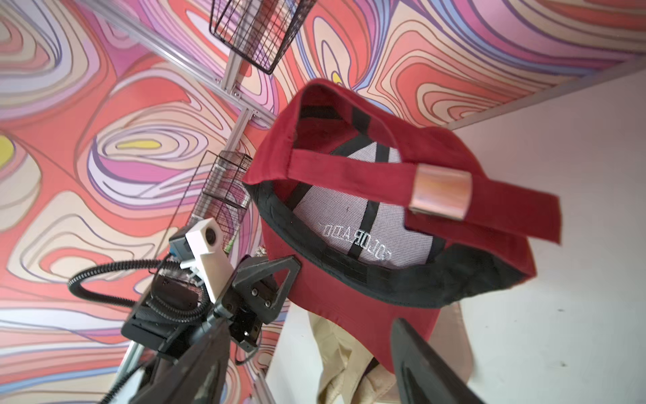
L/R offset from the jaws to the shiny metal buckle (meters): right by 0.051
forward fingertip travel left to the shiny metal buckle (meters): 0.020
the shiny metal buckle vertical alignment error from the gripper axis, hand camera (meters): up by 0.051
